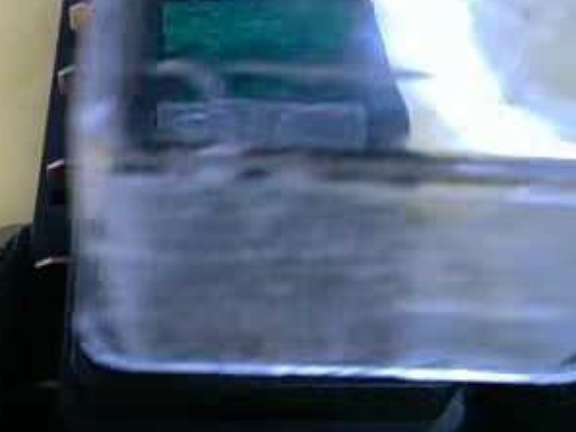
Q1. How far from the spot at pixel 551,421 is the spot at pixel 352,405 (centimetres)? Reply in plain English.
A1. 1.8 centimetres or so.

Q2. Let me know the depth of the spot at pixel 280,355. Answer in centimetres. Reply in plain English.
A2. Roughly 6.4 centimetres from the viewpoint.

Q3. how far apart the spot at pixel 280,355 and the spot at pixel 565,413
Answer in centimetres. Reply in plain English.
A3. They're about 2.6 centimetres apart.

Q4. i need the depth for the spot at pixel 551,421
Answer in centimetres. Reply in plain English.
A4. I'd say 7.4 centimetres.

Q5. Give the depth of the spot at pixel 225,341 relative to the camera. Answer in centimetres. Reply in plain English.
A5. The camera is 6.2 centimetres from the spot at pixel 225,341.

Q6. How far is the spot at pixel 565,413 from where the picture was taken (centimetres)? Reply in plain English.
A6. Around 7.2 centimetres.

